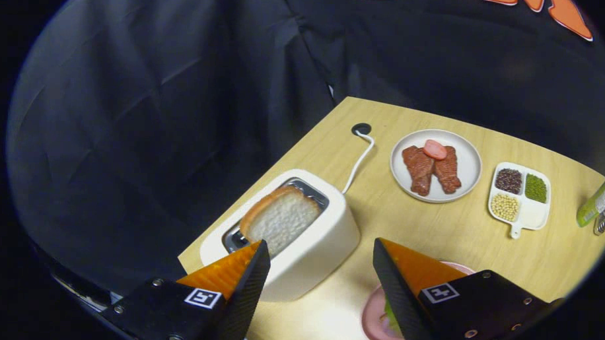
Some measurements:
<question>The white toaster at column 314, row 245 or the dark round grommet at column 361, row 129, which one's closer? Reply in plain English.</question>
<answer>When the dark round grommet at column 361, row 129 and the white toaster at column 314, row 245 are compared by distance to the camera, the closer is the white toaster.</answer>
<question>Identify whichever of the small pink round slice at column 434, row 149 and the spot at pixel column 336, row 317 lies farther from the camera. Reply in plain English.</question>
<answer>Of the small pink round slice at column 434, row 149 and the spot at pixel column 336, row 317, the one with the larger depth is the small pink round slice at column 434, row 149.</answer>
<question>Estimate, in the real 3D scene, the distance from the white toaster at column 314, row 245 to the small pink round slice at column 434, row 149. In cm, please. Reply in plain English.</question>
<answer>Between the white toaster at column 314, row 245 and the small pink round slice at column 434, row 149, the distance is 35.7 centimeters.</answer>
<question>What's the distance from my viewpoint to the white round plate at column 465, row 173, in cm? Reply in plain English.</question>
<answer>The white round plate at column 465, row 173 appears at a camera distance of 36.9 centimeters.</answer>
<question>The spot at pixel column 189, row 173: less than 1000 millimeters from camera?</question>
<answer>yep</answer>
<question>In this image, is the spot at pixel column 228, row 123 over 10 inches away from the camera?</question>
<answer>yep</answer>
